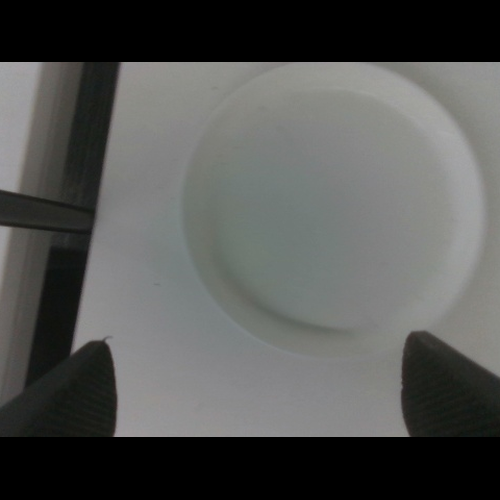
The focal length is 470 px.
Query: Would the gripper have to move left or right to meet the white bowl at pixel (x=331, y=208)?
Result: right
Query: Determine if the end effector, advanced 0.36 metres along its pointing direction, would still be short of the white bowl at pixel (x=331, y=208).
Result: no
